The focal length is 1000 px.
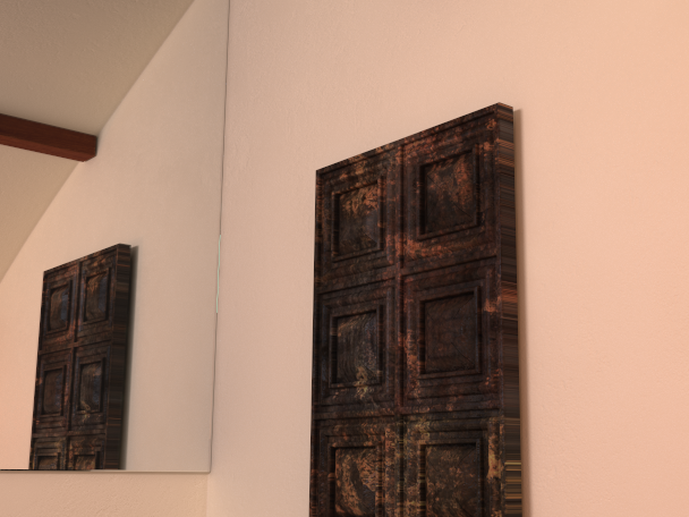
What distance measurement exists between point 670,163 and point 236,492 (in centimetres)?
155

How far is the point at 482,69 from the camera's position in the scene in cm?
230

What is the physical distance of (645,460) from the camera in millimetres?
1777

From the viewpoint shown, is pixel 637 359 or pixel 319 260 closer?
pixel 637 359

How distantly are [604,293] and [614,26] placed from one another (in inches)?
21.4

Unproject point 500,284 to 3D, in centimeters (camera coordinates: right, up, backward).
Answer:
(32, -5, -204)

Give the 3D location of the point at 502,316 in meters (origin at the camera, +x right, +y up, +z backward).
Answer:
(0.32, -0.12, -2.02)

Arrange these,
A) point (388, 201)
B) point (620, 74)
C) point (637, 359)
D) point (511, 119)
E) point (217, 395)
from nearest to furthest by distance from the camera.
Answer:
point (637, 359), point (620, 74), point (511, 119), point (388, 201), point (217, 395)

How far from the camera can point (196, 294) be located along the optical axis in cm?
298

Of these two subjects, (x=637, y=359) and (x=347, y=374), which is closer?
(x=637, y=359)

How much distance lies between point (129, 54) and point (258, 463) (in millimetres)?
1255

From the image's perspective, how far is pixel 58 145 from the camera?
110 inches

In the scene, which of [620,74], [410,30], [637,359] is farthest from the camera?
[410,30]

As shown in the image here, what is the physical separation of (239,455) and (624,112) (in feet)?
4.78

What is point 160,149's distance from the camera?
9.86 feet

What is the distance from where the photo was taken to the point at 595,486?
6.08 ft

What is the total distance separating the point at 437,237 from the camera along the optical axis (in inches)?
87.8

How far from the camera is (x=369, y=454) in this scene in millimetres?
2280

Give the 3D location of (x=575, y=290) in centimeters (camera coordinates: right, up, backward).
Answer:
(46, -6, -197)

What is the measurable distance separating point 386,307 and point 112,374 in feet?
2.92

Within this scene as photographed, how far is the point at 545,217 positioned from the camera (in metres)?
2.06

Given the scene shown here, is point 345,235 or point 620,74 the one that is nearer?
point 620,74

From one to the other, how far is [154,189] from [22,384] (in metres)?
0.69
